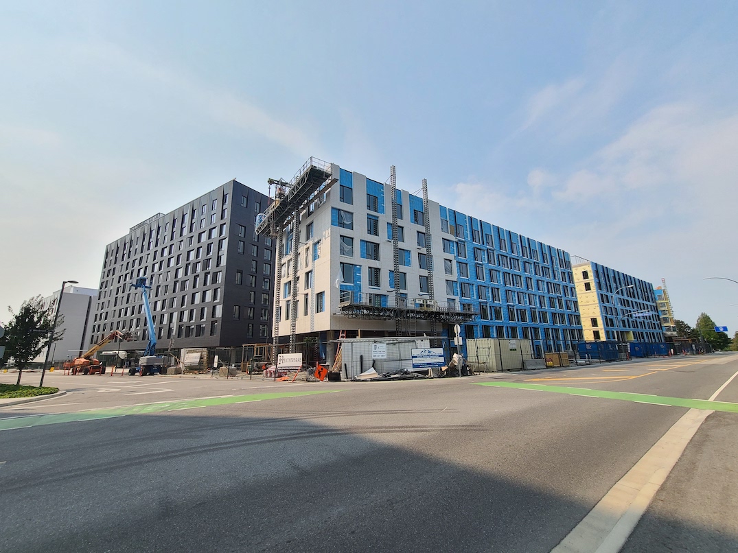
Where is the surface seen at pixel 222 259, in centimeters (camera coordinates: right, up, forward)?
(-2390, 274, 5409)

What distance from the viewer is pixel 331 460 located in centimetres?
507

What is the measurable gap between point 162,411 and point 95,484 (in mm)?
6456

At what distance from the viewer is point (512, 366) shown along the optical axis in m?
28.4

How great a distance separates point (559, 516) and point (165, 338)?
212 feet

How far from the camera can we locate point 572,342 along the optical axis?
2249 inches

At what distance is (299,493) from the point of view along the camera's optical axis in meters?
3.94

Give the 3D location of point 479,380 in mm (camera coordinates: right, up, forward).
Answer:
(6336, -5962, 19062)

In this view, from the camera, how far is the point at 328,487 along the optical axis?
13.5 ft

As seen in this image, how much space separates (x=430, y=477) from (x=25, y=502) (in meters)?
4.86

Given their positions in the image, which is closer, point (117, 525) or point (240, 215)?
point (117, 525)

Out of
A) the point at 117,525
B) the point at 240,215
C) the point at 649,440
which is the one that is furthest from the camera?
the point at 240,215

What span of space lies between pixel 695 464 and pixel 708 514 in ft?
6.48

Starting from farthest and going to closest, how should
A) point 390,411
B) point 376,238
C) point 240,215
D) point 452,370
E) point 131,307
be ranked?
1. point 131,307
2. point 240,215
3. point 376,238
4. point 452,370
5. point 390,411

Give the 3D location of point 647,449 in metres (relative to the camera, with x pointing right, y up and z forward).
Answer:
(4.76, -2.95, 5.68)

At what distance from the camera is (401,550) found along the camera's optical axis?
9.10 ft

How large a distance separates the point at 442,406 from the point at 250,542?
7.67m

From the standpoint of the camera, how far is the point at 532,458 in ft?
16.8

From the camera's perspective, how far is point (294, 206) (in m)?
38.0

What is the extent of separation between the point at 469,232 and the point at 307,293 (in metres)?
25.5

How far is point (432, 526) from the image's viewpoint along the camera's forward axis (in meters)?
3.18

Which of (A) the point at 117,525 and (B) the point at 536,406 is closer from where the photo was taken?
(A) the point at 117,525

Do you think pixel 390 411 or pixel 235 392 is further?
pixel 235 392
